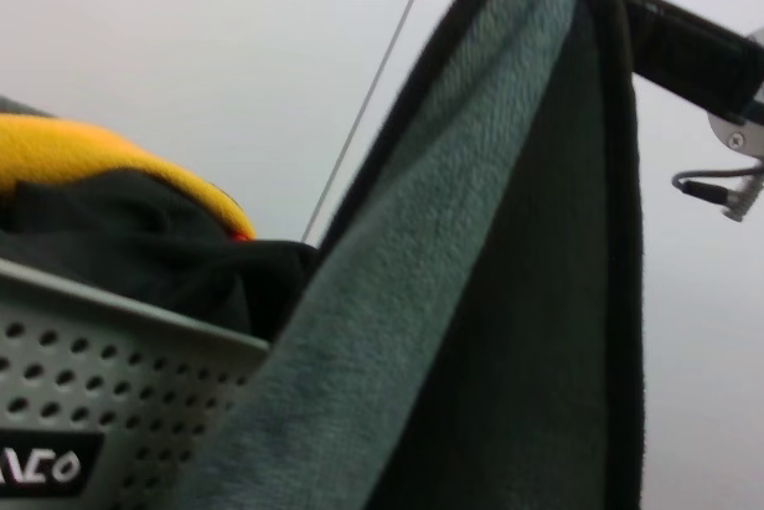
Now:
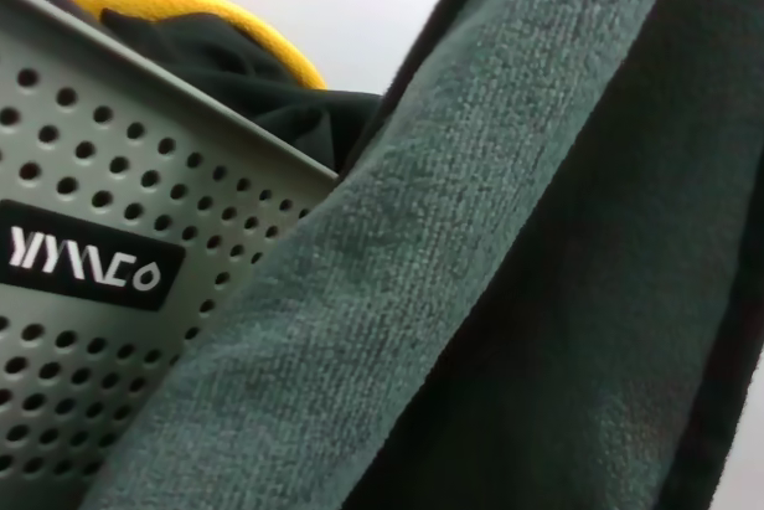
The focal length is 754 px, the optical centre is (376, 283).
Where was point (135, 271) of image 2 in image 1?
[53, 463]
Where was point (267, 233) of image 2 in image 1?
[187, 403]
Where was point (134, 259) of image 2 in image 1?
[52, 453]
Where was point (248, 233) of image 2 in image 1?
[168, 407]
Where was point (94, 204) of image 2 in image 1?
[10, 410]
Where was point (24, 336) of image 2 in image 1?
out of view
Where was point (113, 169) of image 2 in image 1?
[27, 376]
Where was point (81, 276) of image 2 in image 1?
[1, 478]
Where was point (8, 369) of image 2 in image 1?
out of view
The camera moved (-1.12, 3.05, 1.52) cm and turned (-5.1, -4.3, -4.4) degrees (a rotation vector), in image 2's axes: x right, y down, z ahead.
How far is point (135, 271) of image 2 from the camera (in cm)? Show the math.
Same point in image 1: (53, 463)
Lens distortion: small
Corrected for the turn = (53, 463) rotated by (5.1, 4.3, 4.4) degrees = (113, 367)
Disparity in y = 367 − 271 = 96 px
Pixels from centre = 367 − 283 = 84 px
Depth = (focal length × move down − pixels from centre × move ahead) ÷ disparity = (754 × 3.05 − 84 × 1.52) ÷ 96 = (2299.7 − 127.68) ÷ 96 = 2172.02 ÷ 96 = 22.6 cm
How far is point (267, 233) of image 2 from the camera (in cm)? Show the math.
Same point in image 1: (187, 403)
Lens distortion: small
Corrected for the turn = (187, 403) rotated by (5.1, 4.3, 4.4) degrees = (242, 321)
Disparity in y = 321 − 233 = 88 px
Pixels from centre = 321 − 283 = 38 px
Depth = (focal length × move down − pixels from centre × move ahead) ÷ disparity = (754 × 3.05 − 38 × 1.52) ÷ 88 = (2299.7 − 57.76) ÷ 88 = 2241.94 ÷ 88 = 25.5 cm
